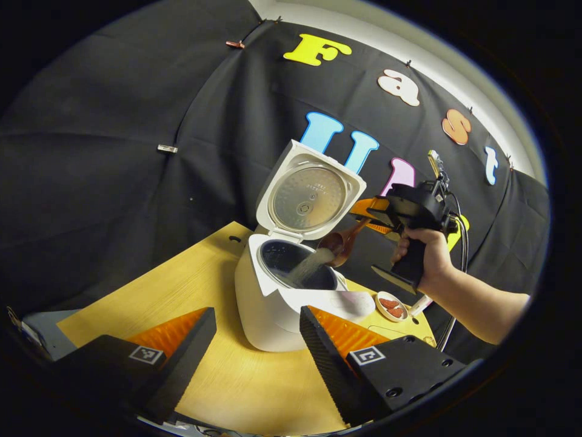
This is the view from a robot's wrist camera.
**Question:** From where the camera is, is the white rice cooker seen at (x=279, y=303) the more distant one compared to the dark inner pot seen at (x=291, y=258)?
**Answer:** no

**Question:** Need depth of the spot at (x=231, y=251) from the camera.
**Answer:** 60 centimetres

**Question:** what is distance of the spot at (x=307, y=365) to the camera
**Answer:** 30 centimetres

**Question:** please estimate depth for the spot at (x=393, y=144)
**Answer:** 73 centimetres

